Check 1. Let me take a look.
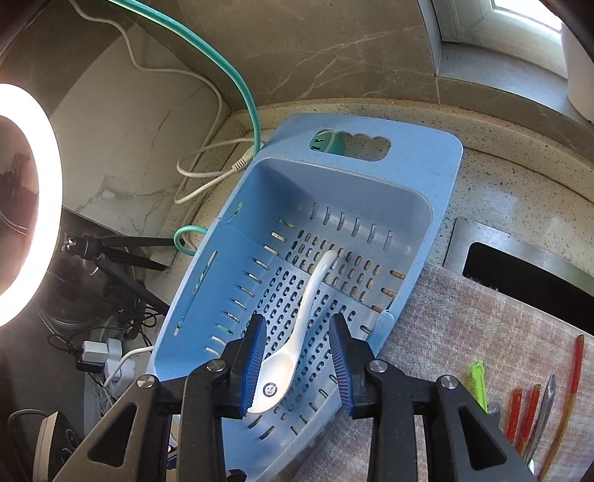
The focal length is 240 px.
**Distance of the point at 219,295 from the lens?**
24.3 cm

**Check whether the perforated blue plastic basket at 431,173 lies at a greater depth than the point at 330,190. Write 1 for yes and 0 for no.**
0

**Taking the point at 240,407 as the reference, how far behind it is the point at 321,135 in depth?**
14.0 cm

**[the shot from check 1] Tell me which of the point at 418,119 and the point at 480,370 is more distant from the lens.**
the point at 418,119

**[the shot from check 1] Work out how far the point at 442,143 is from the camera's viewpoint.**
14.0 cm

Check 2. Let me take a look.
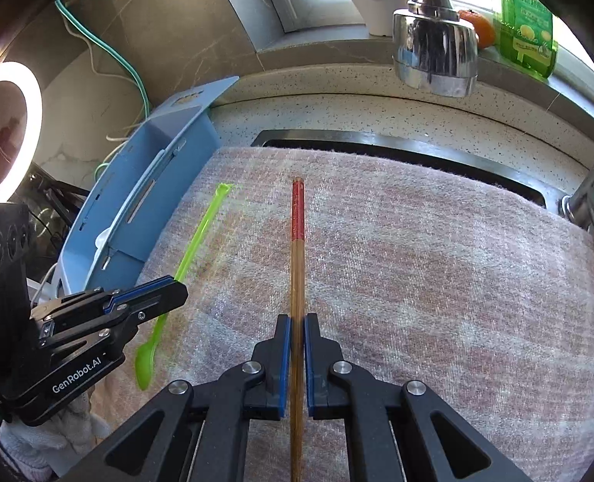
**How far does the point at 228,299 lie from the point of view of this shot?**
16.0 cm

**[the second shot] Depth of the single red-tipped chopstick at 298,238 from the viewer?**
13.8 cm

